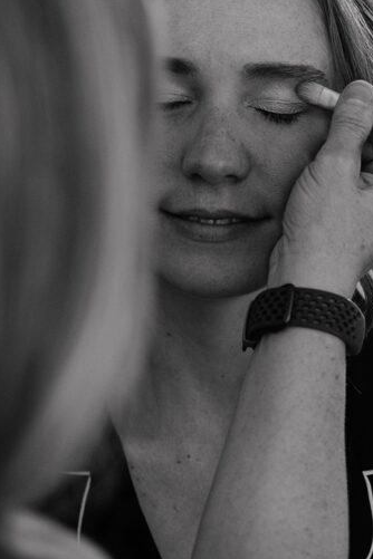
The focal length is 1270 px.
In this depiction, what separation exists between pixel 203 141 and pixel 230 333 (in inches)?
7.4

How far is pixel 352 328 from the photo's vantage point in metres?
0.86

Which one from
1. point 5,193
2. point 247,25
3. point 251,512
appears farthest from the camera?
point 247,25

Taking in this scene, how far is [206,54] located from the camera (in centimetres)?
107

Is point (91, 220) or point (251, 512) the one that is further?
point (251, 512)

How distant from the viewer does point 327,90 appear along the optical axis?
1.05 m

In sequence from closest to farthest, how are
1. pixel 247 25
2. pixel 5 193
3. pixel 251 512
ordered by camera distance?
1. pixel 5 193
2. pixel 251 512
3. pixel 247 25

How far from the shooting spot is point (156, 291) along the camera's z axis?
1148 mm

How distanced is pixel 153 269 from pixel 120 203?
0.54 metres

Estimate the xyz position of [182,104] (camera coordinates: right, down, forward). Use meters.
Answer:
(0.00, -0.15, 1.08)

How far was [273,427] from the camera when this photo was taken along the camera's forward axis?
2.61 ft

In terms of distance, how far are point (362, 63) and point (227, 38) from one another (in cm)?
13

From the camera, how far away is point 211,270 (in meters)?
1.09

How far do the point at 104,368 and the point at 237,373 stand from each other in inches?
23.6

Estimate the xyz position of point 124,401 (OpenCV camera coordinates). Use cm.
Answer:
(-5, 11, 113)

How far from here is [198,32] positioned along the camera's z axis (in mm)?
1065

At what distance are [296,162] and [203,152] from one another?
0.28ft

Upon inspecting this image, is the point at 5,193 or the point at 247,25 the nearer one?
the point at 5,193

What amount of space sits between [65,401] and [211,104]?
56cm

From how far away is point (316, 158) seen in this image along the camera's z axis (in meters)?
1.00

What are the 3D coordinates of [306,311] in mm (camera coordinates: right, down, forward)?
(81, 22, 853)

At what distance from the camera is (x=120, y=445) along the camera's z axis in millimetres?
1121
